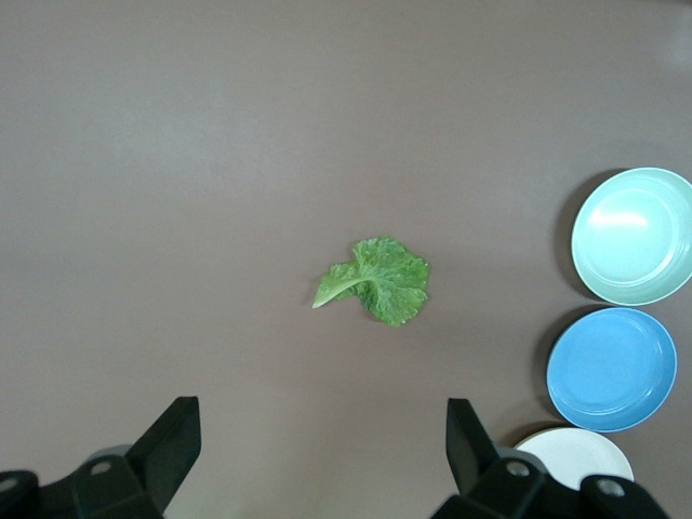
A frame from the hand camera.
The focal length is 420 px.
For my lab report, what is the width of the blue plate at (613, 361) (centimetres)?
~20 cm
